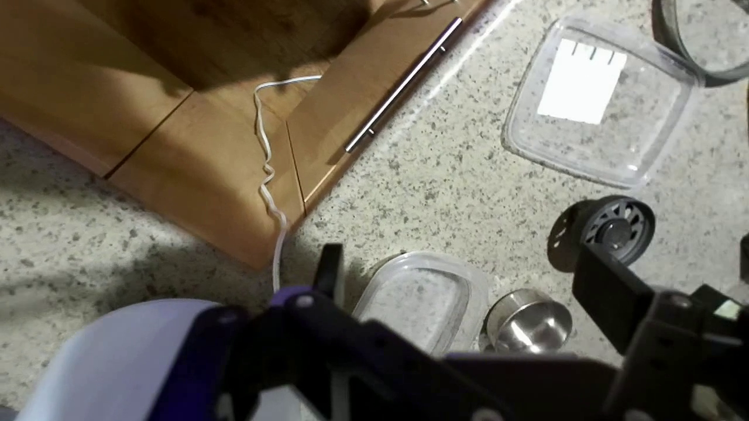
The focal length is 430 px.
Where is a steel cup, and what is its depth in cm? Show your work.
Position in the image: (530, 322)
Edges: (484, 322), (572, 320)
Size in pixels = √((572 − 484)² + (322 − 320)²) = 88 px
Real size ≈ 11.4 cm
Depth = focal length × real size / size in pixels = 430 × 11.4 / 88 = 55.7 cm
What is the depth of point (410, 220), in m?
0.499
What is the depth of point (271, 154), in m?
1.060
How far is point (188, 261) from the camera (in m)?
0.454
